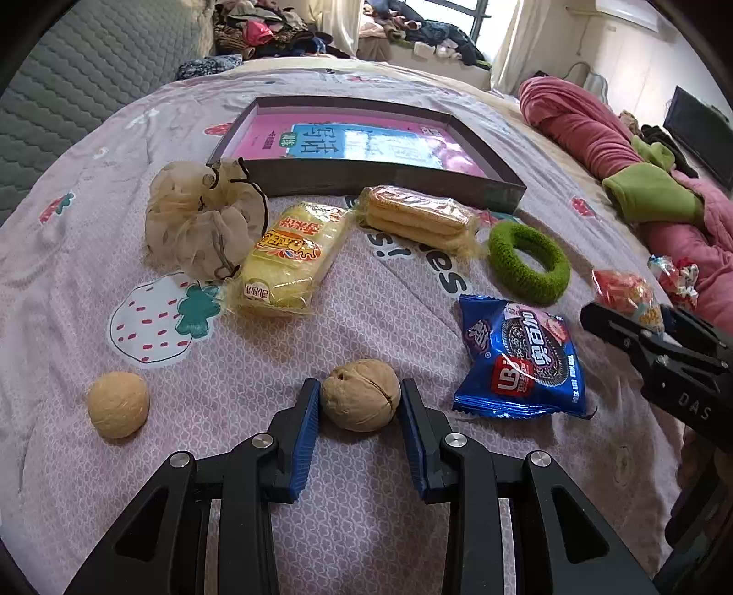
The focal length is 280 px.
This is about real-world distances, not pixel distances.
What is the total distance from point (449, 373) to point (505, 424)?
38 mm

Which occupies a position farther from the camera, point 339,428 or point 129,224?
point 129,224

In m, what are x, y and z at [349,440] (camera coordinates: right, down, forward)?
(-0.005, 0.051, 0.106)

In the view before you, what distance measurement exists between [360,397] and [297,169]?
0.181 m

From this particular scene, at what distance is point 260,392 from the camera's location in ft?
0.374

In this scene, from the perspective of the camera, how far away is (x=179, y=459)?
0.061 m

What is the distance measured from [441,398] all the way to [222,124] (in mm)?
416

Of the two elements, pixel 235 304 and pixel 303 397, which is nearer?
pixel 303 397

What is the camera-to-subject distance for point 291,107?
320 millimetres

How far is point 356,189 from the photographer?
8.69 inches

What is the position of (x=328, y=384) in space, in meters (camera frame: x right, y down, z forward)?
(-0.013, 0.028, 0.108)

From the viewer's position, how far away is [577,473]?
0.100 metres

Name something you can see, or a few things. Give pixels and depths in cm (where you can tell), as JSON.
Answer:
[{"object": "bed sheet", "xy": [367, 504], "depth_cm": 9.0}, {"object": "yellow wrapped cake", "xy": [293, 256], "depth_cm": 13.3}, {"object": "shallow dark box", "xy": [367, 179], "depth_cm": 21.4}, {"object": "rolled pink blanket", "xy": [582, 124]}, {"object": "walnut", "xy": [360, 395], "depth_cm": 10.1}, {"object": "blue cookie packet", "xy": [522, 362], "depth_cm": 11.0}]

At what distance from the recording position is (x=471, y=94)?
841 millimetres

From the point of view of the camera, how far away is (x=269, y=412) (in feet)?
0.359

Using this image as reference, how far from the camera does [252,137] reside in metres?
0.269

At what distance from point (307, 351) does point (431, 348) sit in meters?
0.061

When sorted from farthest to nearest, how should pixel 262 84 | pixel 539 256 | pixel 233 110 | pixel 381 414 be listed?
pixel 262 84 > pixel 233 110 > pixel 539 256 > pixel 381 414
